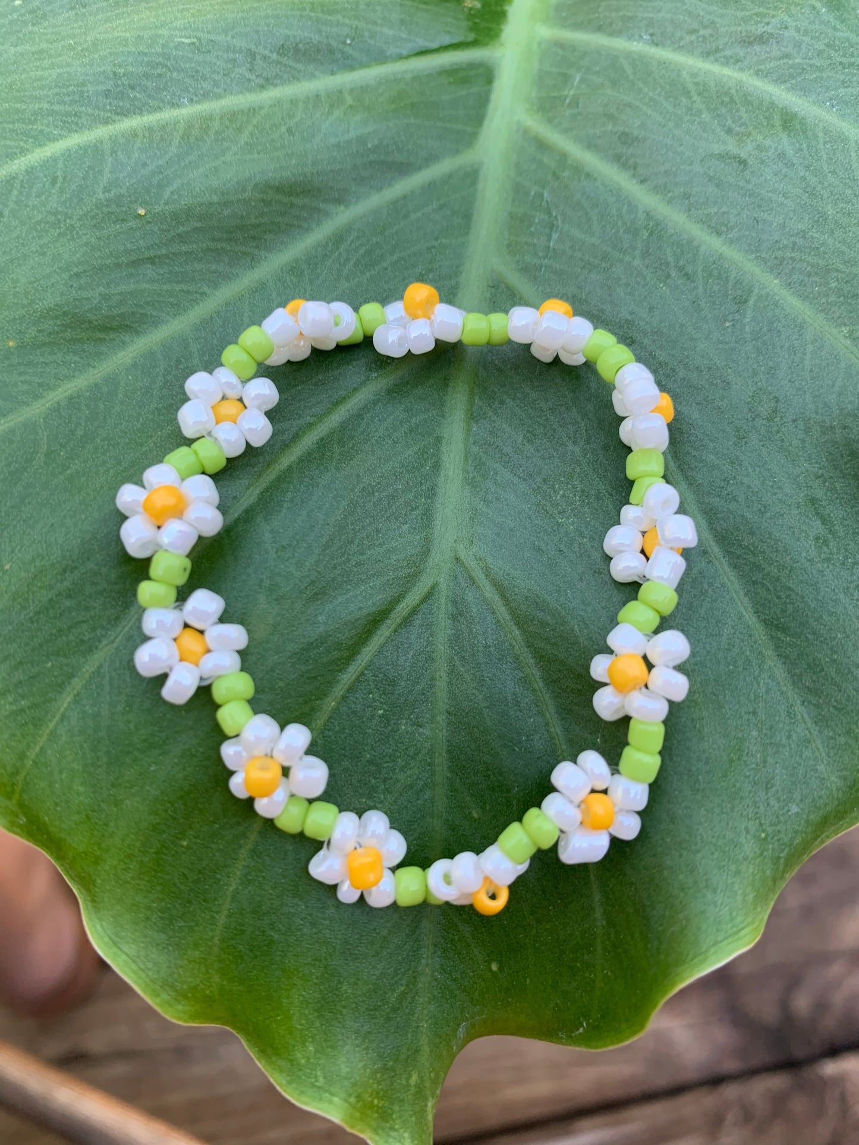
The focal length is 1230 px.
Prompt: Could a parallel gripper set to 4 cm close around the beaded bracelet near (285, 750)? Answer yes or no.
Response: no

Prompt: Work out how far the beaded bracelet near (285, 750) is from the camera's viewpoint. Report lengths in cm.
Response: 13.0

